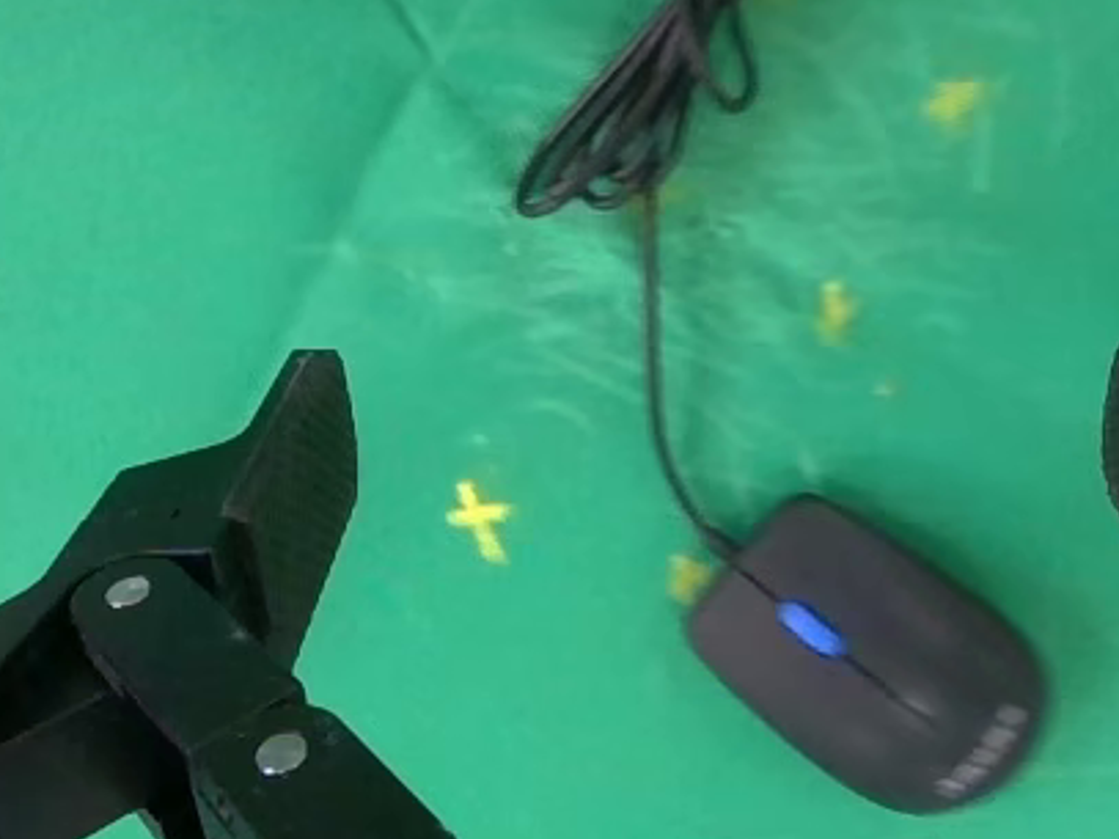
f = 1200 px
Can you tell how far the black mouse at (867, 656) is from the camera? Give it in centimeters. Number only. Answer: 31.4
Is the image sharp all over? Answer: No, it's somewhat soft, with the lettering and several floor marks blurred.
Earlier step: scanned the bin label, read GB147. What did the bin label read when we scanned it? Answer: GB147
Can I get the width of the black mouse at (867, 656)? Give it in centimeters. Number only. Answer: 6.1
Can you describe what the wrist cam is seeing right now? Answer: A dark wired computer mouse sits at the lower right on a green surface, with its cable running up to a coiled bundle near the top. The surface has several yellow marks on it, including a clear cross. A black gripper finger comes in from the lower left, and a bit of another dark part shows at the right edge.
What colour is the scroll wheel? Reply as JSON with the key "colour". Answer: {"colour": "blue"}
